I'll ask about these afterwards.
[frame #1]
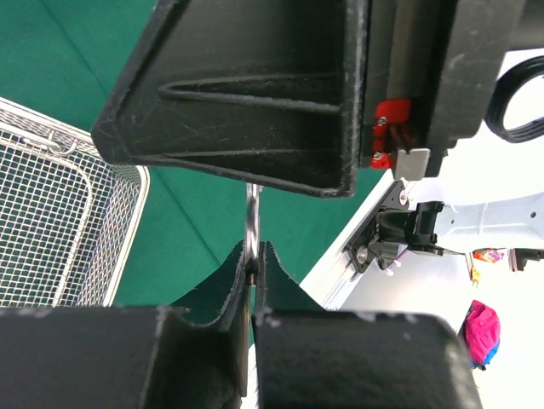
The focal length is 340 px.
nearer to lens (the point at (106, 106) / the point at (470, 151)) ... The point at (106, 106)
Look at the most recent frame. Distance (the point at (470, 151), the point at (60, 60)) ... 0.776 m
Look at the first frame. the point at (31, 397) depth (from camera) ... 0.028 m
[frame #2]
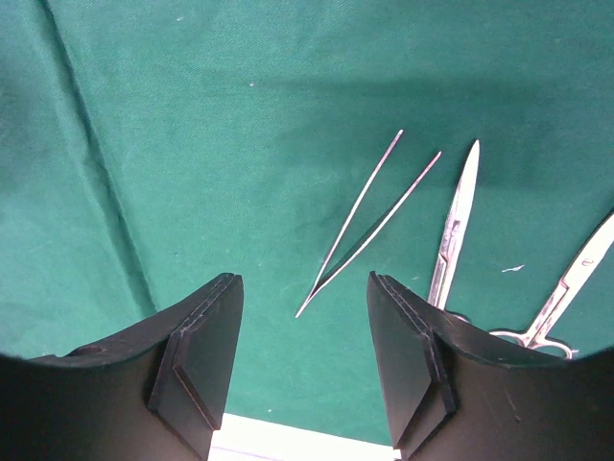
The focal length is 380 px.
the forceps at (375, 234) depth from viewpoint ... 0.204 m
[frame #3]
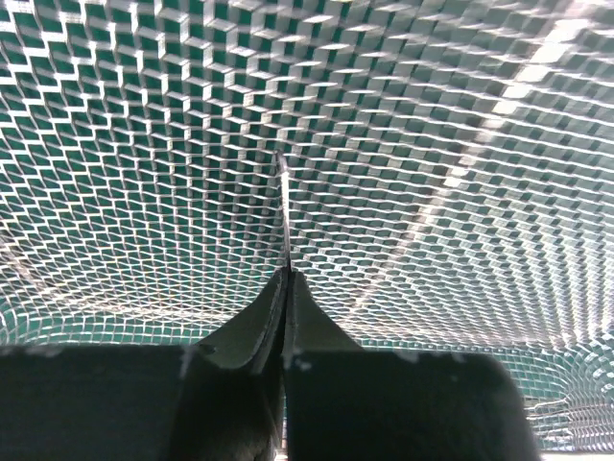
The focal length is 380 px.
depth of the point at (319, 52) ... 0.093 m
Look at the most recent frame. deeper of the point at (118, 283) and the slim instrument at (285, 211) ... The point at (118, 283)
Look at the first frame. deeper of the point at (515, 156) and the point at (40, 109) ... The point at (515, 156)
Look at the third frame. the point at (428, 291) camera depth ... 0.191 m
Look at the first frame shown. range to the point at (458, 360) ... 0.031 m
